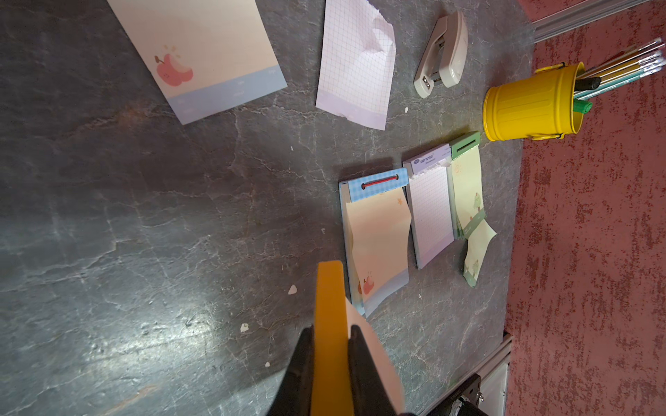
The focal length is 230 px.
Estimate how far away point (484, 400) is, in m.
0.53
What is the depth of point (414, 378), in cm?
35.6
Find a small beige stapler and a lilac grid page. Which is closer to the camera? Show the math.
Small beige stapler: pixel (447, 41), depth ≈ 28.6 cm
Lilac grid page: pixel (359, 38), depth ≈ 23.5 cm
Comparison: 23.5 < 28.6
Closer to the camera: lilac grid page
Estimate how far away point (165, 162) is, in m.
0.15
